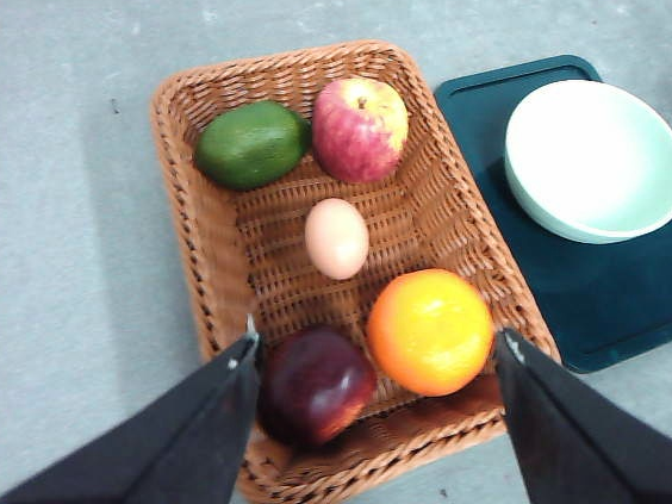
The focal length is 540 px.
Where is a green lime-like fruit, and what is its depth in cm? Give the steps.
Position in the image: (254, 143)
Edge pixels: (197, 164), (310, 126)
Span in the image = √((310 - 197)² + (164 - 126)²) = 119 px
Physical span ≈ 8.5 cm
Depth = focal length × physical span / span in the image = 540 × 8.5 / 119 = 38.6 cm
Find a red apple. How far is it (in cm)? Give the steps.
Position in the image: (360, 125)
Edge pixels: (359, 78), (359, 181)
Span in the image = 181 - 78 = 103 px
Physical span ≈ 7.5 cm
Depth = focal length × physical span / span in the image = 540 × 7.5 / 103 = 39.3 cm
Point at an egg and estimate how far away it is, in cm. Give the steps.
Position in the image: (336, 226)
Edge pixels: (337, 198), (337, 279)
Span in the image = 279 - 198 = 81 px
Physical span ≈ 5.8 cm
Depth = focal length × physical span / span in the image = 540 × 5.8 / 81 = 38.7 cm
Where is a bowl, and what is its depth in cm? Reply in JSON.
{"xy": [596, 163], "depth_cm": 46.1}
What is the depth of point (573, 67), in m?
0.521
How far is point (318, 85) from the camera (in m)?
0.431
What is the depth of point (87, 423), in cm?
34.0
